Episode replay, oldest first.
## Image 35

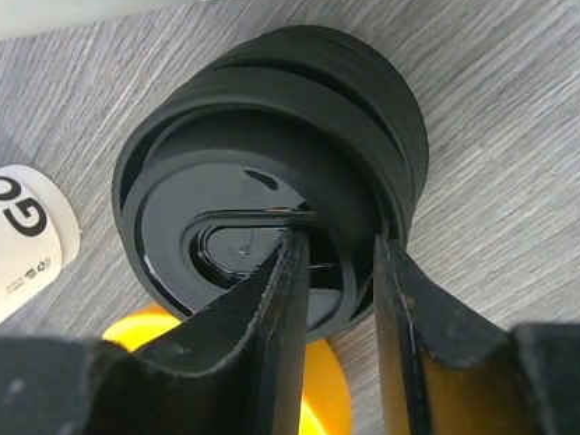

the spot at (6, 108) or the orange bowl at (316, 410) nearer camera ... The orange bowl at (316, 410)
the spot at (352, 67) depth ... 6.3 inches
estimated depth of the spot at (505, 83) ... 6.6 inches
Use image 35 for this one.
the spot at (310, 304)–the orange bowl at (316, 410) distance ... 2.1 inches
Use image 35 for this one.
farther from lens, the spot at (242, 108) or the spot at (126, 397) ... The spot at (242, 108)
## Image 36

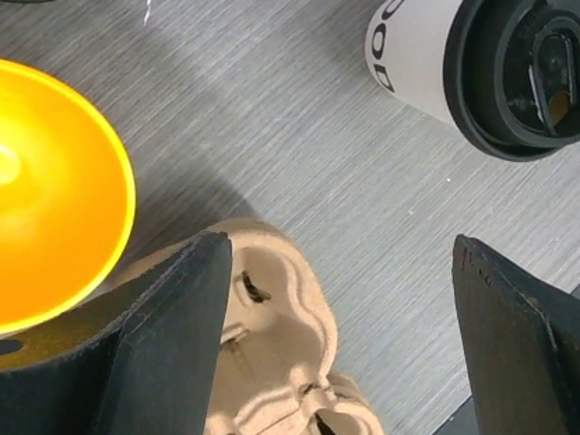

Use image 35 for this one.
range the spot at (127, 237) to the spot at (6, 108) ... 6.5 inches
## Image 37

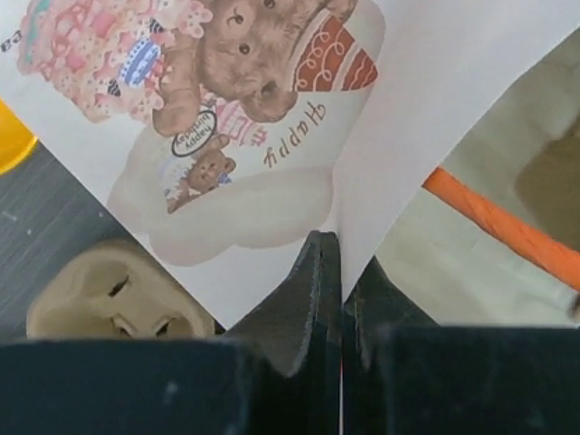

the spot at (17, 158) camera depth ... 13.7 inches
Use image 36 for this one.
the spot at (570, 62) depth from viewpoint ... 8.5 inches
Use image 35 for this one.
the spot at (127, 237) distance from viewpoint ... 6.3 inches
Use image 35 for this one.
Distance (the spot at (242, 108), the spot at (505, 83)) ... 3.4 inches
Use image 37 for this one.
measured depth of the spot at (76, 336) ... 15.8 inches
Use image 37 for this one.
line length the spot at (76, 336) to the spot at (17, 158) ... 5.1 inches
